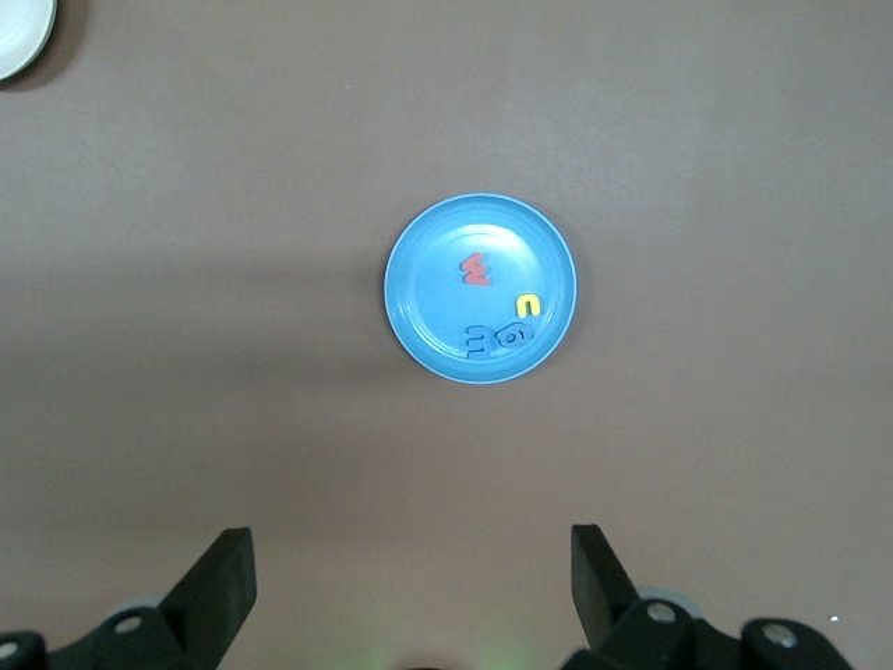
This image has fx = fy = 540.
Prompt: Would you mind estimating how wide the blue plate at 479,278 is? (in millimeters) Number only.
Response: 197

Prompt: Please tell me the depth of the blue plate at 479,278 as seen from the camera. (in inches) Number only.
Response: 22.5

